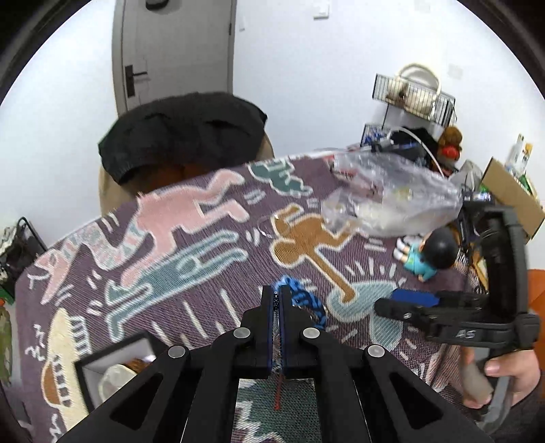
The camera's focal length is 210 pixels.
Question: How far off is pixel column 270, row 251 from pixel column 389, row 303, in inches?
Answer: around 7.0 inches

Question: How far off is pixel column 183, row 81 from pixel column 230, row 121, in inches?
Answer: around 43.9 inches

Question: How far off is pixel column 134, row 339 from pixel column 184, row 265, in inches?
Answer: around 5.4 inches

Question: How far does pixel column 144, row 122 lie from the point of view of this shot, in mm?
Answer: around 402 millimeters

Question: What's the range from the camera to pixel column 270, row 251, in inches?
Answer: around 11.7 inches

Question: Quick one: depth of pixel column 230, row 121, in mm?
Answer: around 486 millimeters

